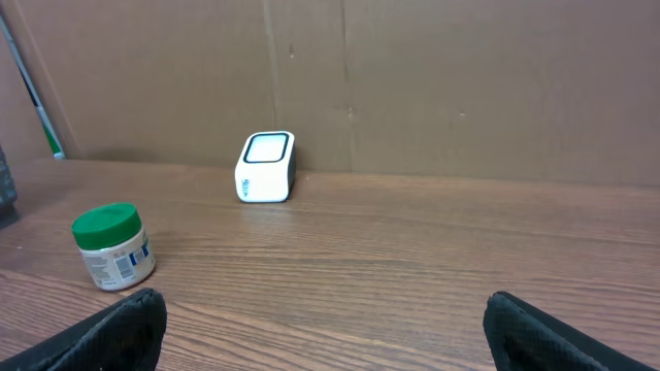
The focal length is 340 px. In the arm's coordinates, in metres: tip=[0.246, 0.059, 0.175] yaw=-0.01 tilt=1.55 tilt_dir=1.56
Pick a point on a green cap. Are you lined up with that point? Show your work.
Green cap: at (108, 225)
Going straight down, the gripper lands: below the picture
Offset right in the picture ≈ -0.252 m
Offset up in the picture ≈ 0.239 m
Picture right, in the arm's axes = (cos(yaw), sin(yaw)) = (cos(-0.01), sin(-0.01)) = (1.000, -0.010)
Picture up, in the arm's axes = (-sin(yaw), cos(yaw)) = (0.010, 1.000)
Move = offset right × picture right + offset up × picture up = -0.252 × (1.000, -0.010) + 0.239 × (0.010, 1.000) = (-0.250, 0.242) m
Goal = tip + move = (0.246, 0.059) + (-0.250, 0.242) = (-0.004, 0.301) m
Length of the move = √((-0.250)² + 0.242²) = 0.348 m
Lined up (within 0.02 m)? 0.348 ≥ 0.02, so no
